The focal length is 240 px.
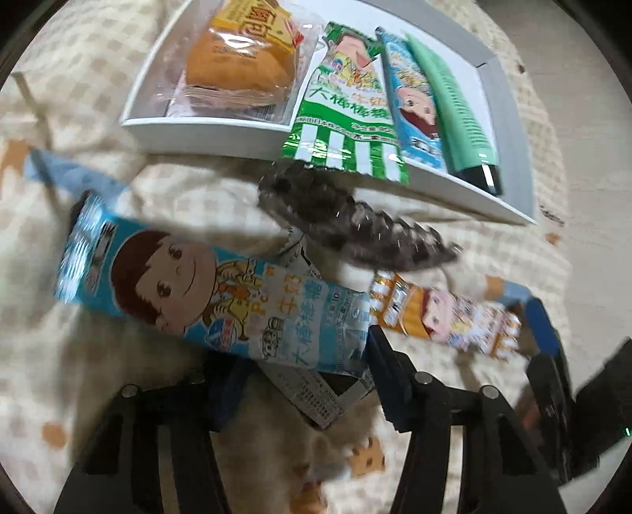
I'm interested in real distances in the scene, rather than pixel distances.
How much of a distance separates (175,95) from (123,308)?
0.110 metres

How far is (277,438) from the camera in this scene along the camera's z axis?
9.7 centimetres

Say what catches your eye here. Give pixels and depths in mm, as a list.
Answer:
- green tube [458, 115]: 124 mm
- blue candy packet [205, 293]: 78 mm
- green candy packet [348, 111]: 95 mm

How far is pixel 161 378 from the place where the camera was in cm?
7.9

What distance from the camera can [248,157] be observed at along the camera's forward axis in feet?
0.379

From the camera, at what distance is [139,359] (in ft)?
0.250

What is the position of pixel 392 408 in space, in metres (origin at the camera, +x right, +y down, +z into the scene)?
(0.030, 0.050, 0.074)

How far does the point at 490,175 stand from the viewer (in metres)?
0.123

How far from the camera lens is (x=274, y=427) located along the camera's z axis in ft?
0.321

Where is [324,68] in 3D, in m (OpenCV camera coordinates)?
(0.008, -0.107, 0.095)

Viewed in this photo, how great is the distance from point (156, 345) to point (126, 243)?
0.140 ft

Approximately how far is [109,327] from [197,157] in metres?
0.095

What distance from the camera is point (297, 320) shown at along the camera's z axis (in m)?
0.091

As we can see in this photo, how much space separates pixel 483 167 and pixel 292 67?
136mm

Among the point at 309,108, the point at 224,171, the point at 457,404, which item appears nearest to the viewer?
the point at 457,404

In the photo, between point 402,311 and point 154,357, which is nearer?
point 154,357

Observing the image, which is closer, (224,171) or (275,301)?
(275,301)

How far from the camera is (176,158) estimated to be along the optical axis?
0.106 metres
